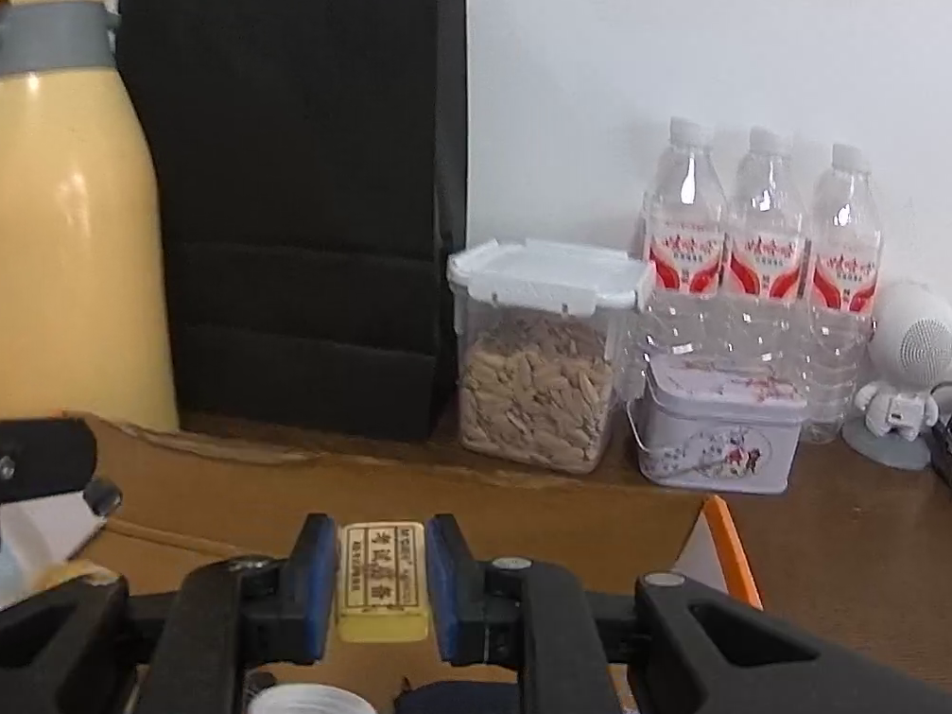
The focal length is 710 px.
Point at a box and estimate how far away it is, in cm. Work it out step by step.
Location: (545, 316)
Endpoints: (457, 331), (626, 368)
Apparent size = √((626 − 457)² + (368 − 331)²) = 173 px
Physical size ≈ 10.8 cm
Depth = focal length × physical size / apparent size = 710 × 10.8 / 173 = 44.3 cm
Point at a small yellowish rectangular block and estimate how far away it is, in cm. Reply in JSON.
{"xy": [381, 589], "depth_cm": 11.7}
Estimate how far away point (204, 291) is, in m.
0.50
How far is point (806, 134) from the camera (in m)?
0.44
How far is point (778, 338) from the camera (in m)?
0.45
